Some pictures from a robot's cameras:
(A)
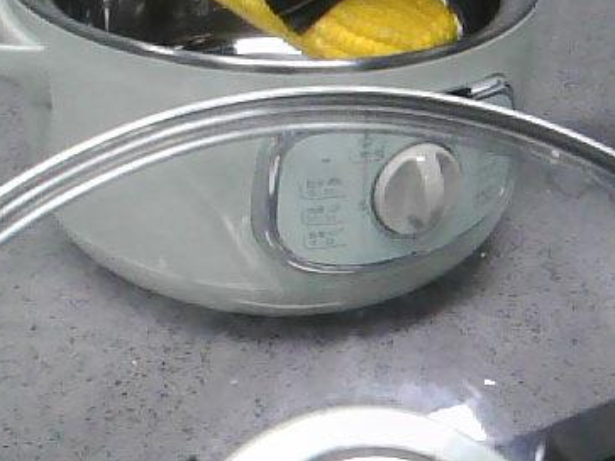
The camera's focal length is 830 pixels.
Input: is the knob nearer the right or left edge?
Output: right
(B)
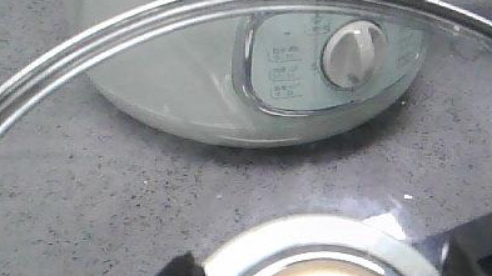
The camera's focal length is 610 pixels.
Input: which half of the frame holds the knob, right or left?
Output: right
